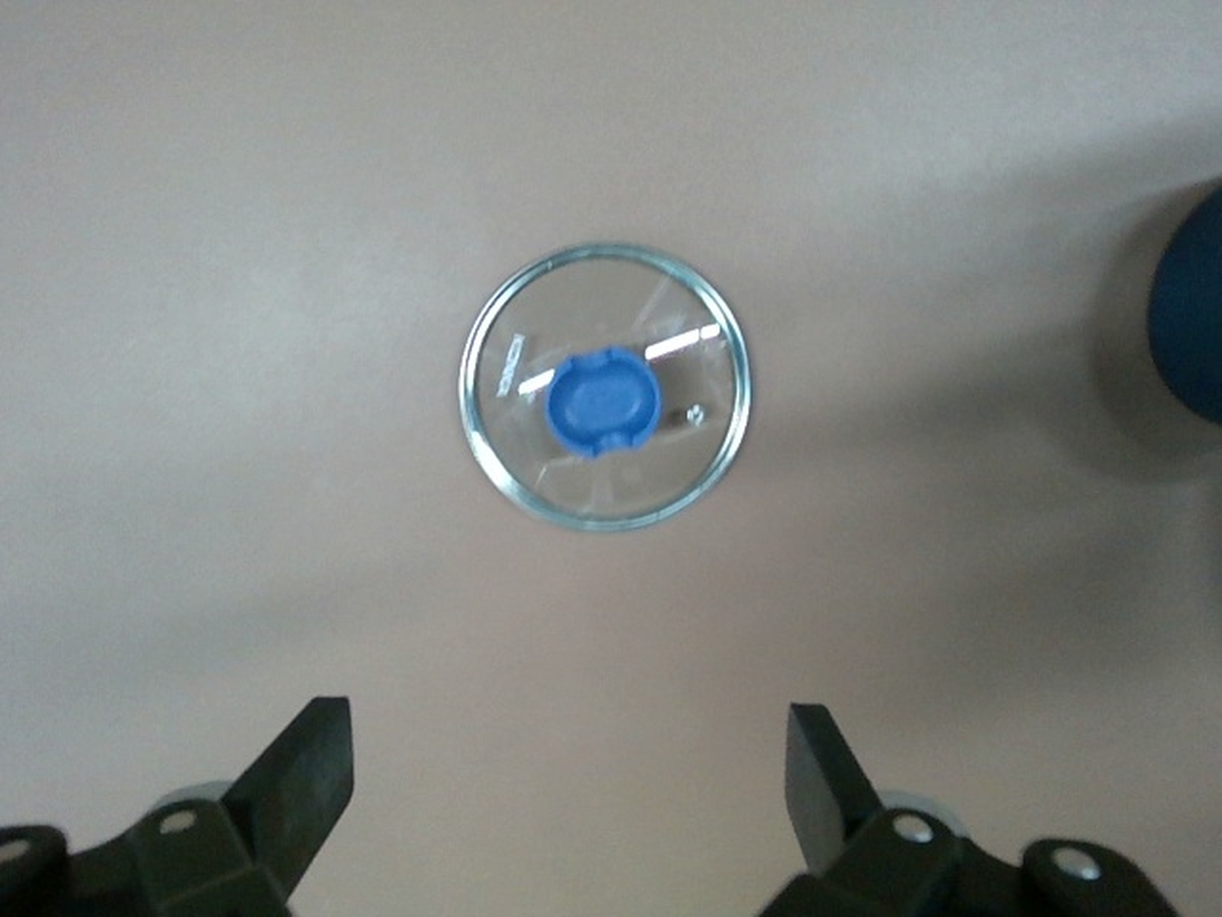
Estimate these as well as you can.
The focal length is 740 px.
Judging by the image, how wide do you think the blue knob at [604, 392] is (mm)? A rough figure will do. 63
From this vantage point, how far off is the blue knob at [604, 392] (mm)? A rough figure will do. 396
